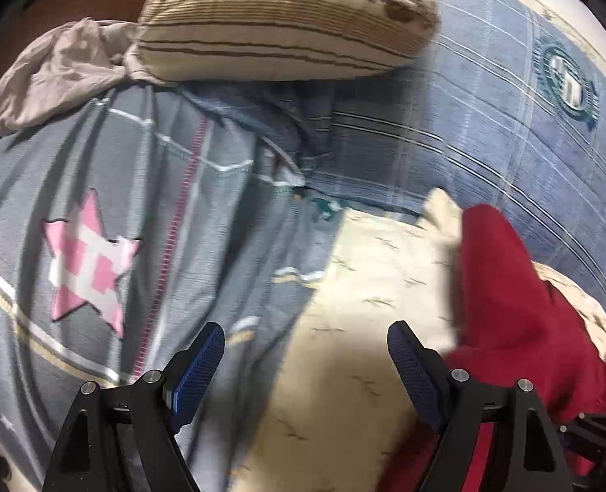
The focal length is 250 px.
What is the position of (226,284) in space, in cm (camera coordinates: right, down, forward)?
(-6.3, 3.1, 19.9)

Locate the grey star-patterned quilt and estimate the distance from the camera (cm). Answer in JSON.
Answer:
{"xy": [98, 223], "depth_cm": 13.8}

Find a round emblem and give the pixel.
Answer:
(565, 80)

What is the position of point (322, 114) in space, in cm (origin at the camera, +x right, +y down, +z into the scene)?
(2.5, -16.6, 28.4)

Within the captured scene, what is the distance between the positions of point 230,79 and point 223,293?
22.3cm

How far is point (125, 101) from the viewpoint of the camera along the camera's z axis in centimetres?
18.1

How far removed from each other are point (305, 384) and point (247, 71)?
0.276 meters

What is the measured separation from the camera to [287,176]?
301mm

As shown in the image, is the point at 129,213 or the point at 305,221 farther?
the point at 305,221

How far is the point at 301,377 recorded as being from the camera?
15.2 cm

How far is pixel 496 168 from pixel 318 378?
317 mm

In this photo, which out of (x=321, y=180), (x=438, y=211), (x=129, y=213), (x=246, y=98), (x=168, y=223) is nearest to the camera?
(x=129, y=213)

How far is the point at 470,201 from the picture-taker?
0.269 m

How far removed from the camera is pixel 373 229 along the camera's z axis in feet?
0.884

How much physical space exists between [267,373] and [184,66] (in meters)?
0.289

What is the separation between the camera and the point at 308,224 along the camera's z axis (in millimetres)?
260

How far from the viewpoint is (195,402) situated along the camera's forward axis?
0.234ft

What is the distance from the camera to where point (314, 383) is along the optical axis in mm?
148

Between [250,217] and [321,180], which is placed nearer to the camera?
[250,217]

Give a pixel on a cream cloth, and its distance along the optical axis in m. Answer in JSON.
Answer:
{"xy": [355, 305], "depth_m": 0.195}
